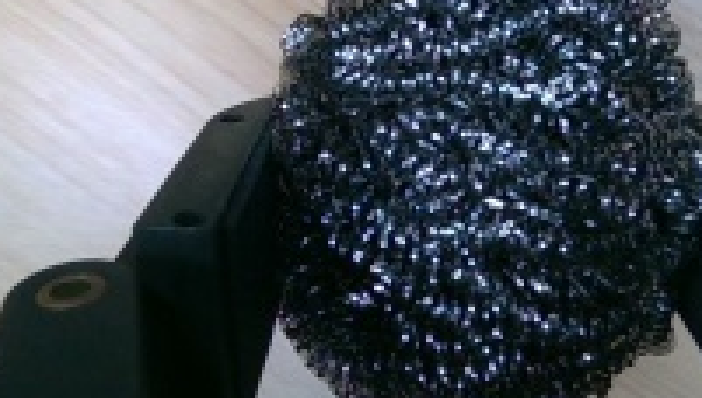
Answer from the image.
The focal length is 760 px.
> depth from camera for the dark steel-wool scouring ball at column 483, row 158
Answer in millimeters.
68mm
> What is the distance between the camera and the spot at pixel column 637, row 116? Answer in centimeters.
6.9cm
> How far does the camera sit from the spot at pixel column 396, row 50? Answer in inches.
2.7in
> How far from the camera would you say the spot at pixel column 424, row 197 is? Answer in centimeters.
7.0cm
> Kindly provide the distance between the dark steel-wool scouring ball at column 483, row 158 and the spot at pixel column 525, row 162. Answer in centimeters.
0.4cm
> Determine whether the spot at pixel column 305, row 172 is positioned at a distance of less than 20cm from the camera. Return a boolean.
True
